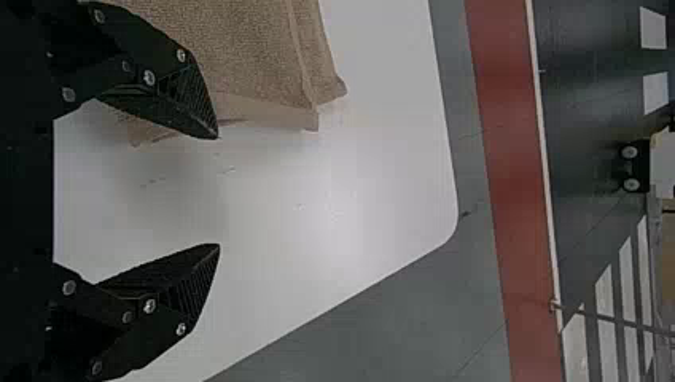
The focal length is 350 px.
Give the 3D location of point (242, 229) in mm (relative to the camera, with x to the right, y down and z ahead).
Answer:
(-73, 30, 254)

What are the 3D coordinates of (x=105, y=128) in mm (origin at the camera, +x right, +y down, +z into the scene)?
(-139, -36, 201)

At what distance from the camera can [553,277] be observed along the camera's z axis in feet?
9.009

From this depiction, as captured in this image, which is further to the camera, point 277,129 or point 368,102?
point 368,102

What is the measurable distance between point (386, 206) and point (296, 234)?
0.345 feet

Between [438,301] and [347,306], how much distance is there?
613mm

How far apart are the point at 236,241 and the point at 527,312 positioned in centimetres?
271.9

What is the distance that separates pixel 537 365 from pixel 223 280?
302.7 centimetres

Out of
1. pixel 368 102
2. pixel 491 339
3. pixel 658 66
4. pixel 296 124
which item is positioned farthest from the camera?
pixel 658 66

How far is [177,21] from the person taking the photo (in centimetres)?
22.1

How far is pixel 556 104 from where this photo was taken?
110.54 inches

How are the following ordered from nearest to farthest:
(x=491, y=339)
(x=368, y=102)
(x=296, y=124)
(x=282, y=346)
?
1. (x=296, y=124)
2. (x=368, y=102)
3. (x=282, y=346)
4. (x=491, y=339)

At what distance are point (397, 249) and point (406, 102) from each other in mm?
155

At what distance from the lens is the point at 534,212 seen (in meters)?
2.504

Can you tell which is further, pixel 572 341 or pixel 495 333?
pixel 572 341

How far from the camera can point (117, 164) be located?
20.4 centimetres

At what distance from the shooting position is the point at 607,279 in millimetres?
3742

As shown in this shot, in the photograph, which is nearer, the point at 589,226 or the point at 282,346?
the point at 282,346

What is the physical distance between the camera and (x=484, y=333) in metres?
2.041

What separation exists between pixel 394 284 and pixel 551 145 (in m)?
2.040

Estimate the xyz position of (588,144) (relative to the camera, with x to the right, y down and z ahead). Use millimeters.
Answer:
(2402, -446, 3352)

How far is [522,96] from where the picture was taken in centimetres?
238.5

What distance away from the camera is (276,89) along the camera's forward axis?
261 mm
